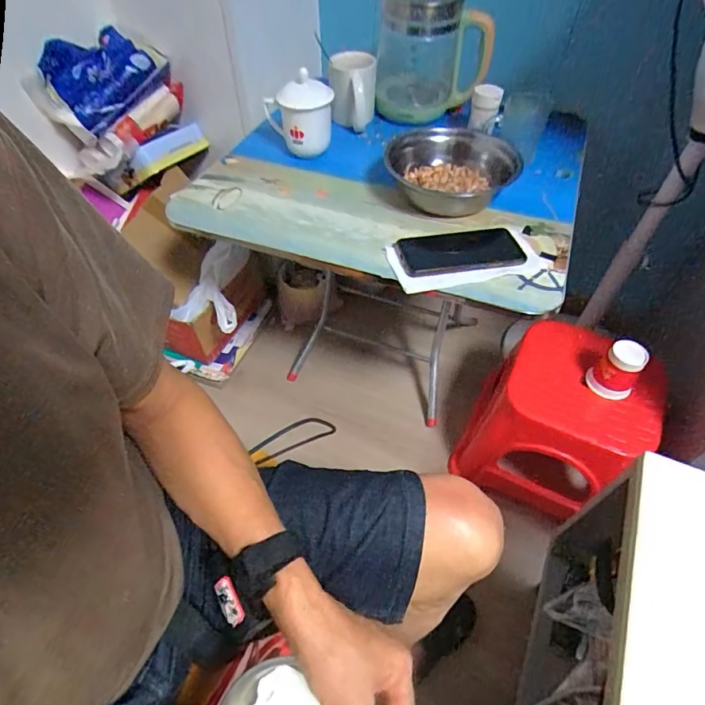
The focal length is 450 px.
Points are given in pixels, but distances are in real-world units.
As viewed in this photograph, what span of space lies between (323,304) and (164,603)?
2.665ft

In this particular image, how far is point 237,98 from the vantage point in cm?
88.3

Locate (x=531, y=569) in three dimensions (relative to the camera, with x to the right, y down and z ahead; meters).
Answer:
(0.319, 0.389, 0.799)

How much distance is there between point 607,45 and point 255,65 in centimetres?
57.3

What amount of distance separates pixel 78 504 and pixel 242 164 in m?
0.63

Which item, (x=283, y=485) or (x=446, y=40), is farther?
(x=446, y=40)

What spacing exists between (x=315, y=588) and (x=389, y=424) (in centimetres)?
66.2

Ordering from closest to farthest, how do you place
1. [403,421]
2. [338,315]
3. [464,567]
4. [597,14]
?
[464,567] < [597,14] < [403,421] < [338,315]

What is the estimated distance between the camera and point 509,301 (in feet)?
1.86

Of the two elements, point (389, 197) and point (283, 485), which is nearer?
point (283, 485)

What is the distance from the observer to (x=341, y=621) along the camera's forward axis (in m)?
0.33

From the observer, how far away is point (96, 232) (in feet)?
0.91

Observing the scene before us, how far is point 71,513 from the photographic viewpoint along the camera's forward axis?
10.18 inches

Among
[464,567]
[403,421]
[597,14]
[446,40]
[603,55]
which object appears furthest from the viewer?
[403,421]

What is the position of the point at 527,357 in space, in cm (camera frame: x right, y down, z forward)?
(31.5, 0.9, 81.6)

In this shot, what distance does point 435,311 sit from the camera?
41.51 inches

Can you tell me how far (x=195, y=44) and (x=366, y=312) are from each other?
2.084 ft

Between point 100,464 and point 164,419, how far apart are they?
3.23 inches

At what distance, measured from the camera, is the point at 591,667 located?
578 millimetres

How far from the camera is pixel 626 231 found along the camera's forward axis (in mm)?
899

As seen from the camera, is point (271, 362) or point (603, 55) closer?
point (603, 55)

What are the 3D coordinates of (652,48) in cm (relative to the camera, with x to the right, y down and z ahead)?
(35.3, -35.8, 54.6)

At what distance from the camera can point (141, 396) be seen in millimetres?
315
